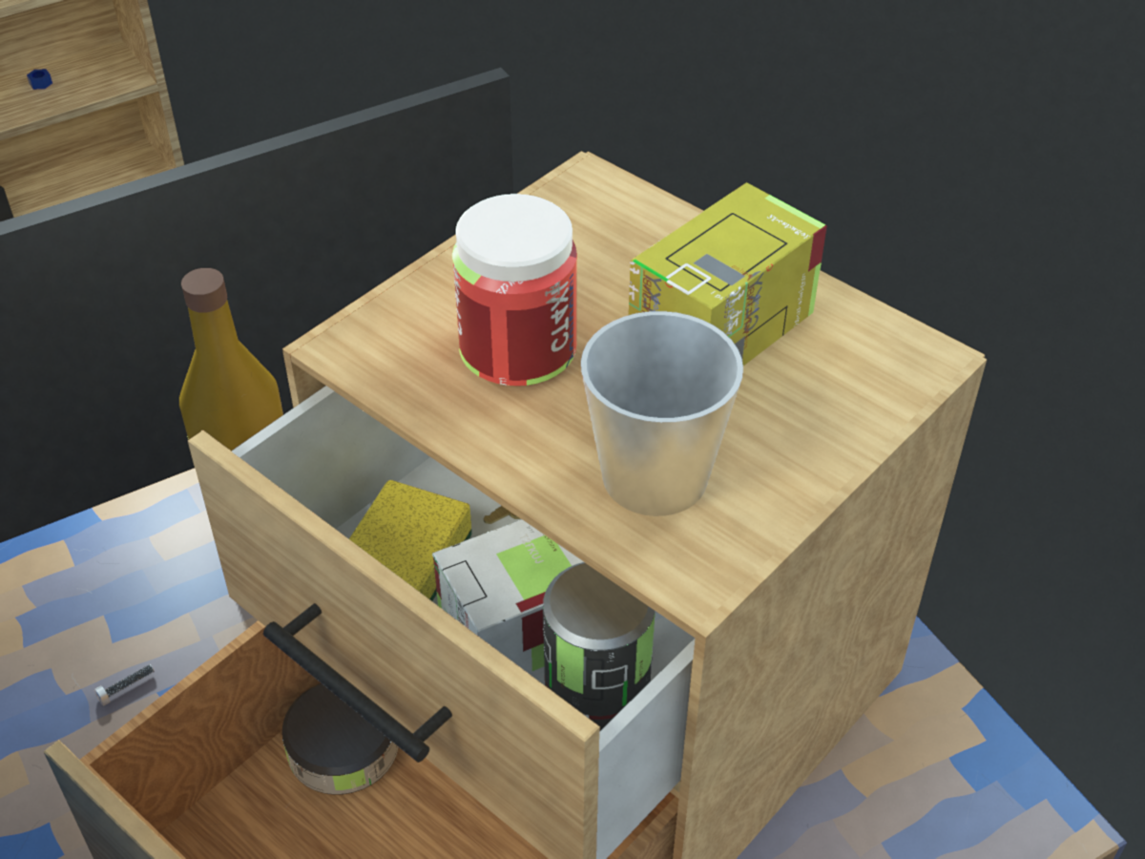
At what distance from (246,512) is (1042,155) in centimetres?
253.5

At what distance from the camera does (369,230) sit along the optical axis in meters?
1.622

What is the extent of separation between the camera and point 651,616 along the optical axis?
2.824ft

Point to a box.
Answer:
(736, 269)

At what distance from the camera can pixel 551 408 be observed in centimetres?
91.7

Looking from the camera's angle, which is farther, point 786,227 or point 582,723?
point 786,227

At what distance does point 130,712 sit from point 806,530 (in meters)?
0.601

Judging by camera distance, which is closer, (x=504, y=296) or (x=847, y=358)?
(x=504, y=296)

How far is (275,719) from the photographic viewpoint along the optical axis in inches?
44.29

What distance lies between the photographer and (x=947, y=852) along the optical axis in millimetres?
1080

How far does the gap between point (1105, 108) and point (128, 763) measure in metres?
2.777

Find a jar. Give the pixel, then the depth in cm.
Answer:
(515,289), 86.9 cm

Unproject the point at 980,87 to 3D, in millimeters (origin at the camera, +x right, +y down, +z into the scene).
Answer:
(897, -752, 3245)

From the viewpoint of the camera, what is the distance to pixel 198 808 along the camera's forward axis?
109.3 centimetres

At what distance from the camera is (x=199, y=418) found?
1.121 metres

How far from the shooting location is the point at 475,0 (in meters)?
3.504

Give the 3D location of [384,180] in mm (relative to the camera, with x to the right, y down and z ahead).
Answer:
(-203, -268, 1589)

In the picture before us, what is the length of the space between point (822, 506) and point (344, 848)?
0.456 metres
